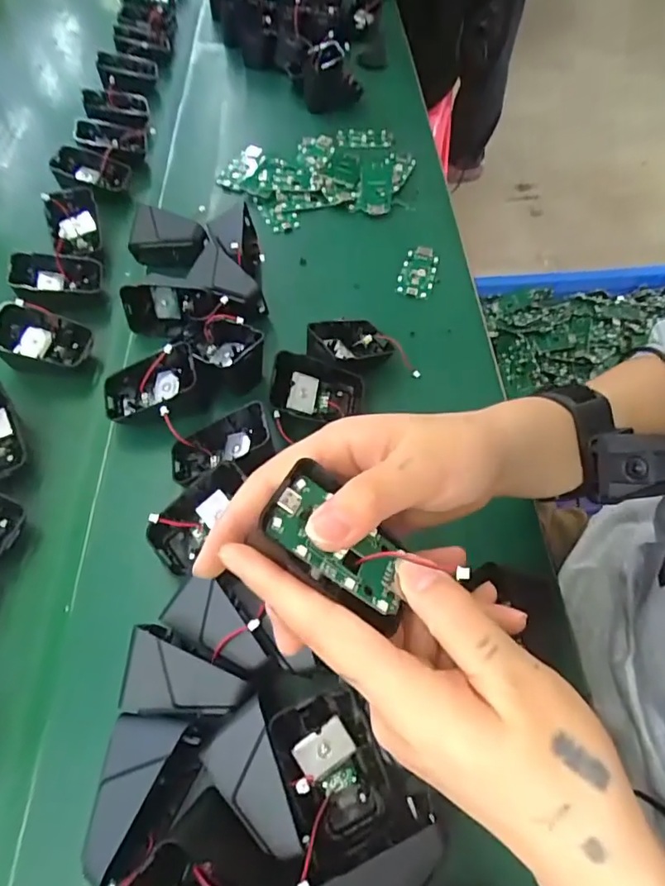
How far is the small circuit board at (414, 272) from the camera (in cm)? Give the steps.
Edge pixels: (424, 246), (412, 298)
Real span ~ 4.9 cm
Apparent span = sqrt((424 - 412)**2 + (298 - 246)**2) = 53 px
Focal length ~ 530 px
Depth = focal length * real span / apparent span = 530 * 4.9 / 53 = 49.0 cm
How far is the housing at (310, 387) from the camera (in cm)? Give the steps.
Edge pixels: (271, 379), (361, 401)
Real span ~ 6.7 cm
Apparent span = sqrt((361 - 271)**2 + (401 - 379)**2) = 93 px
Depth = focal length * real span / apparent span = 530 * 6.7 / 93 = 38.2 cm
